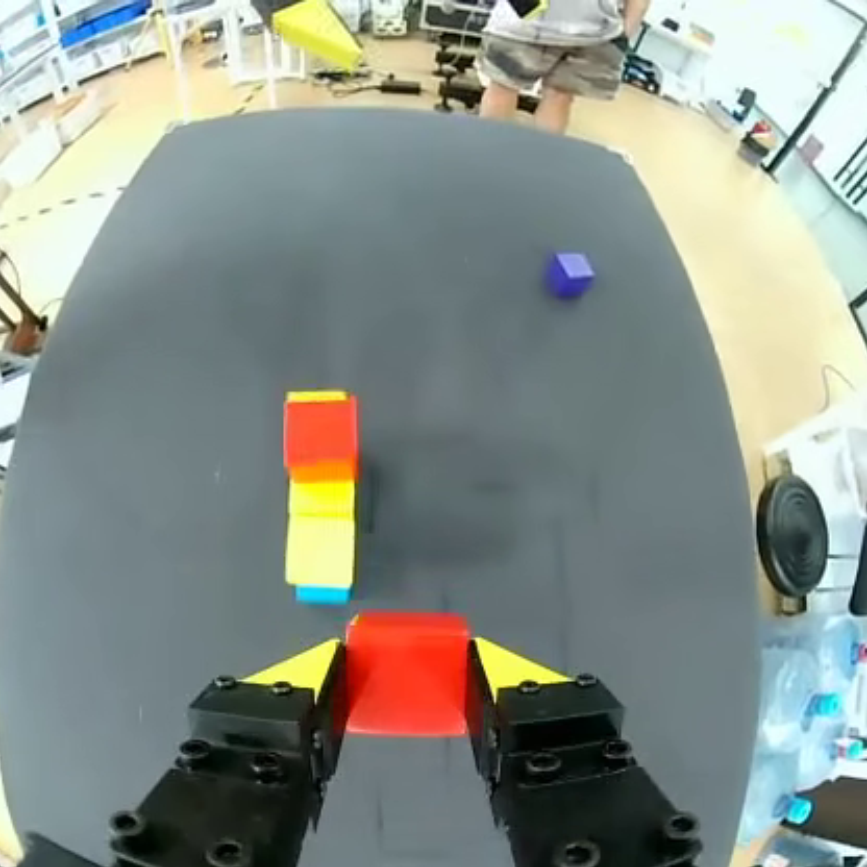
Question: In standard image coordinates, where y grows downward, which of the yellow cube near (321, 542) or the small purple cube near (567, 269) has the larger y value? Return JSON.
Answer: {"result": "the yellow cube"}

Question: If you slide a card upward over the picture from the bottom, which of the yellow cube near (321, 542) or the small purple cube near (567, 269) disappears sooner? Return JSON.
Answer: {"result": "the yellow cube"}

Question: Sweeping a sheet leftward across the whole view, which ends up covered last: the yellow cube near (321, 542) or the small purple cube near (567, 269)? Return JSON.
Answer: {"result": "the yellow cube"}

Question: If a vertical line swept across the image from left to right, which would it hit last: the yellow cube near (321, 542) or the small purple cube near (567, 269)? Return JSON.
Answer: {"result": "the small purple cube"}

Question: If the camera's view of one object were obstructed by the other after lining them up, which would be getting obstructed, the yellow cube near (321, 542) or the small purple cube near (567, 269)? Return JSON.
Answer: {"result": "the small purple cube"}

